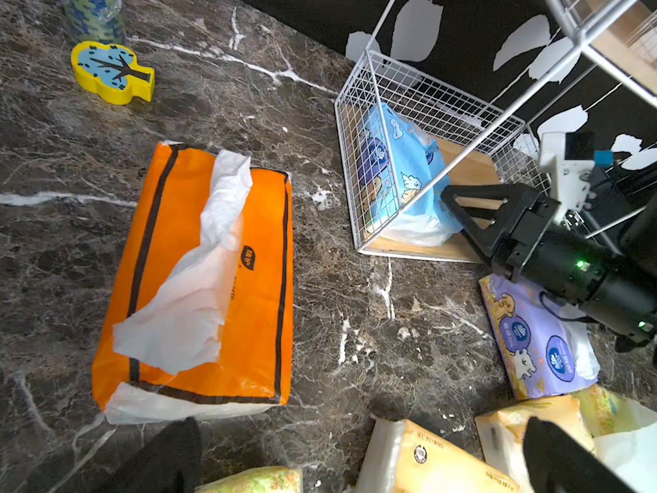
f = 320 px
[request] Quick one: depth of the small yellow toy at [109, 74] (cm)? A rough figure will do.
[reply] 27 cm
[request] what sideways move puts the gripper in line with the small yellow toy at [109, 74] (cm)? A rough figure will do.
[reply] Left by 21 cm
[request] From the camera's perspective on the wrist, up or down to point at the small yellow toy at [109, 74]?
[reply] Up
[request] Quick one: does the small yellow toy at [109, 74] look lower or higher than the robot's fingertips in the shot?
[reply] Higher
